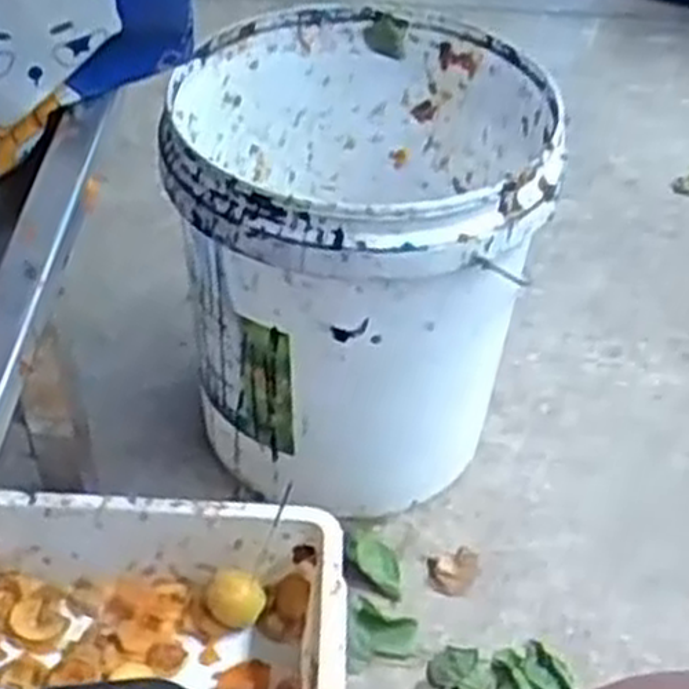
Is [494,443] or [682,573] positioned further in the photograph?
[494,443]

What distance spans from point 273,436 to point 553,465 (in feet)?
0.98

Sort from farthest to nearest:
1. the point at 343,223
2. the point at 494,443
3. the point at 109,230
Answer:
the point at 109,230 > the point at 494,443 > the point at 343,223

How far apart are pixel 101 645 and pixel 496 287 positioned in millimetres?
430

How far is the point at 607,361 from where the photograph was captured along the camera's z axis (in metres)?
1.23

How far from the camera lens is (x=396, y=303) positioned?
818 millimetres

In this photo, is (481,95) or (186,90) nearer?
(186,90)

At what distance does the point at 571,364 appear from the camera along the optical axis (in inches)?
47.99

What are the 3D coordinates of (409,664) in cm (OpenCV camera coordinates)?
(5.4, 26.4, 90.3)

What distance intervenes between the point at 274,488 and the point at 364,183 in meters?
0.32

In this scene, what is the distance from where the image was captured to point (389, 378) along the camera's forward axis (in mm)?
902

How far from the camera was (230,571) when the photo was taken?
3.010ft

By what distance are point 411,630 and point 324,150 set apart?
1.519ft

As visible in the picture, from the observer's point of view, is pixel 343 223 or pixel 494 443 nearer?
pixel 343 223

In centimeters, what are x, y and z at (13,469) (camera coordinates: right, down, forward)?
(-27.8, 10.5, 91.2)

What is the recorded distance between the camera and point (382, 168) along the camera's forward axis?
1.10m

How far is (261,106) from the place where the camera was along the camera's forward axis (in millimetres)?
1014

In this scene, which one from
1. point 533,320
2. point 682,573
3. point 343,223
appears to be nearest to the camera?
point 343,223

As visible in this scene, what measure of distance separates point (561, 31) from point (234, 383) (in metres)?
1.45

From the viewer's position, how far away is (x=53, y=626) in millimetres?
898

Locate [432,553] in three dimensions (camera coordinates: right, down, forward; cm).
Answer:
(7.8, 18.8, 98.8)

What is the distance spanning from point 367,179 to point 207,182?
33.8 cm

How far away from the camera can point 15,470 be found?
0.91 meters
